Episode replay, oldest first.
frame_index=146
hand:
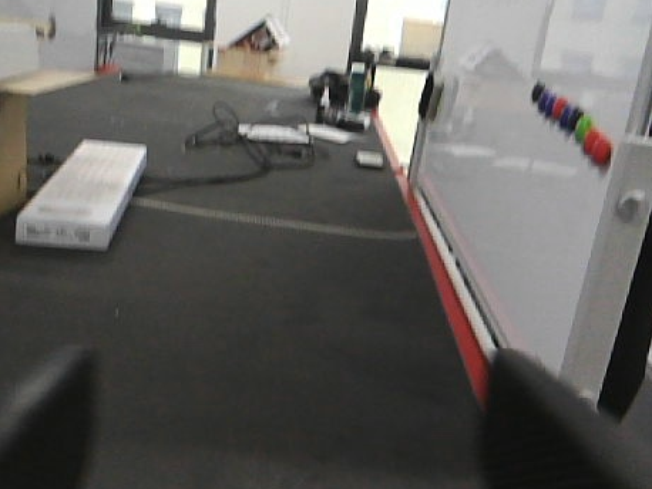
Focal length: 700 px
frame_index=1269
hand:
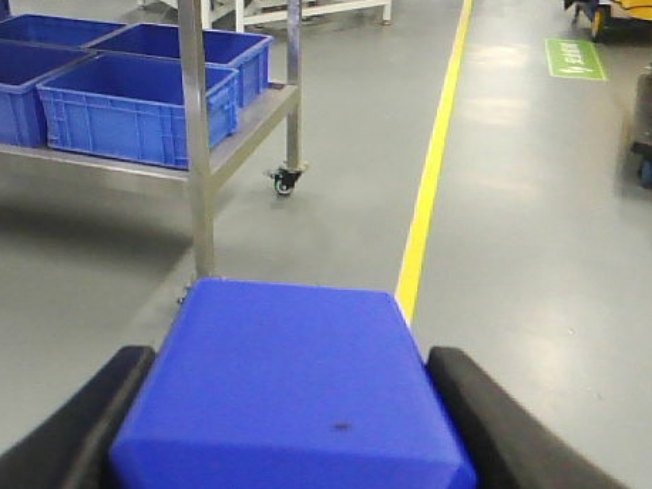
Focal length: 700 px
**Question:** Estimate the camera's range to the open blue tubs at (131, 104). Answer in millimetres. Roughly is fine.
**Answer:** 1611mm

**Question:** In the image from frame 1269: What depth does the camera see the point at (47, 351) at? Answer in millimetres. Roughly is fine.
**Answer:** 1657mm

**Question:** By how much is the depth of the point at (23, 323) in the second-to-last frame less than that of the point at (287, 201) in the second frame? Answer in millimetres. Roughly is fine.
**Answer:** 1480mm

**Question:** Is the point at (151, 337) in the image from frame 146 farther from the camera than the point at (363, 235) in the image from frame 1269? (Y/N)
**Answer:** N

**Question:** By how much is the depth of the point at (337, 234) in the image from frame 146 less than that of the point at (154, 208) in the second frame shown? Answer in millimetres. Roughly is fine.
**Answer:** 908mm

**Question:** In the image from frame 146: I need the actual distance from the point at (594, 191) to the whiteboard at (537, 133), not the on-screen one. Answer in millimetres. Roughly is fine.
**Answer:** 223mm

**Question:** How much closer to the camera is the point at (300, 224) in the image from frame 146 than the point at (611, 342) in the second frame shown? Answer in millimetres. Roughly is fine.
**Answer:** 401mm

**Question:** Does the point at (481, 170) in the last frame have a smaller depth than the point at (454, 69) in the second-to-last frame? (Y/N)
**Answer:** N

